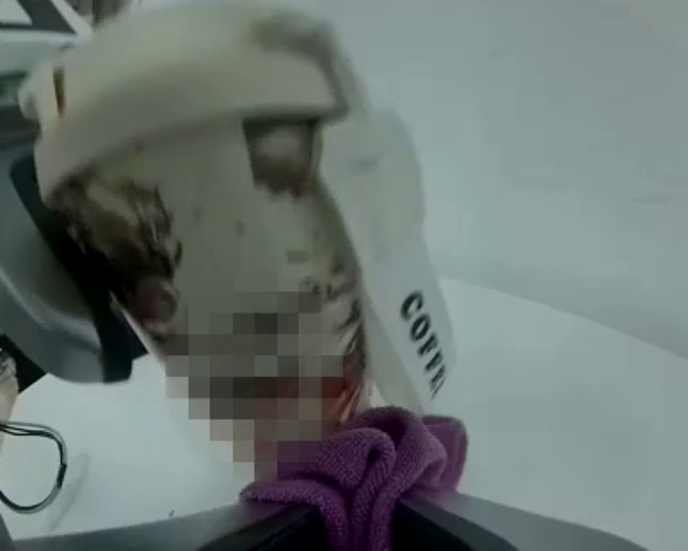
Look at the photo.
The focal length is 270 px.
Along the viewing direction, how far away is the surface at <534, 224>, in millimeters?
289 mm
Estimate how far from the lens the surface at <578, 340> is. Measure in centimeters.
23.5 cm
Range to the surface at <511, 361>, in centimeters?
23.5 cm
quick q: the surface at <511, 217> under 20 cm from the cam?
No
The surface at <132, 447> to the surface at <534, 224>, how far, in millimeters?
588 mm
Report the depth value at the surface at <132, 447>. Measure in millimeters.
261 mm
